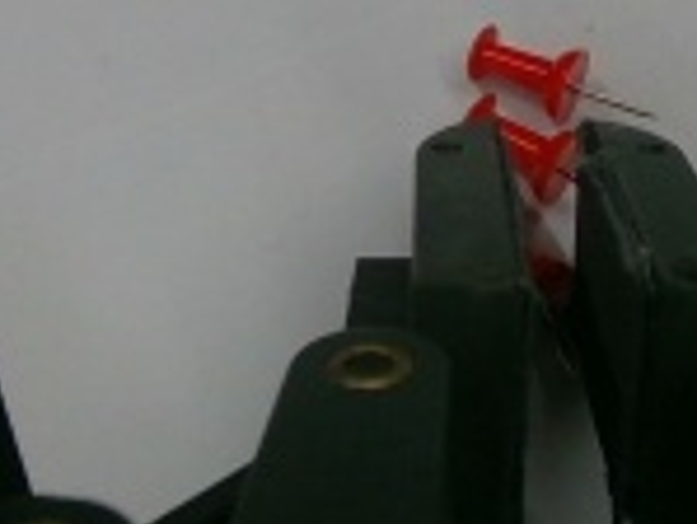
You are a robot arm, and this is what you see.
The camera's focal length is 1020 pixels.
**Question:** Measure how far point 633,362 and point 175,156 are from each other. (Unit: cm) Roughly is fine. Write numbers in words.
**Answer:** Seven centimetres.

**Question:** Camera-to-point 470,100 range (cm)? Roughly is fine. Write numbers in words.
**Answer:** Twelve centimetres.

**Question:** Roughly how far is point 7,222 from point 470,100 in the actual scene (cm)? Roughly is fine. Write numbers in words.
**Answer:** Six centimetres.

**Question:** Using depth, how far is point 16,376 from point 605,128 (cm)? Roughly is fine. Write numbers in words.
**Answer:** Seven centimetres.

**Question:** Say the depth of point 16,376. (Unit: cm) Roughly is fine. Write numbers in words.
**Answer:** Twelve centimetres.

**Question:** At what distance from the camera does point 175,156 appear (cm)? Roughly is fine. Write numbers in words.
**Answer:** Twelve centimetres.

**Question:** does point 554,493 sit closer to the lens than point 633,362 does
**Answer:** No.

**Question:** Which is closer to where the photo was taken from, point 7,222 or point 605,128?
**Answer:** Point 605,128.

